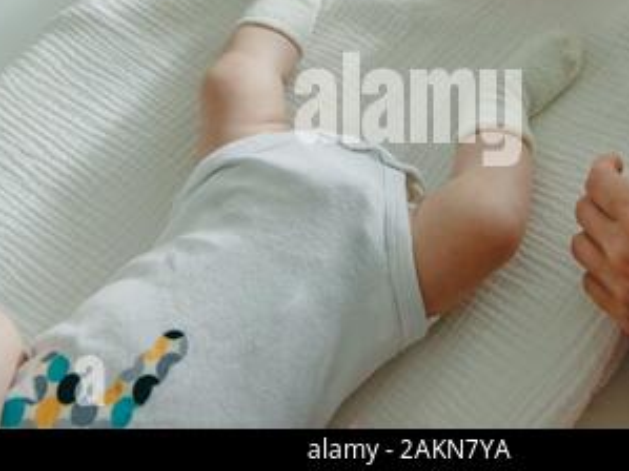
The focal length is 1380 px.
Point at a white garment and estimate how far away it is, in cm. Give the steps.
Location: (259, 289)
Endpoints: (24, 423), (411, 175)
Apparent size = √((411 - 24)² + (423 - 175)²) = 460 px
Actual size ≈ 25.4 cm
Depth = focal length · actual size / apparent size = 1380 · 25.4 / 460 = 76.2 cm
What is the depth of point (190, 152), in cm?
86.0
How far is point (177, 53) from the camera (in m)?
0.902
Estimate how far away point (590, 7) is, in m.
0.901
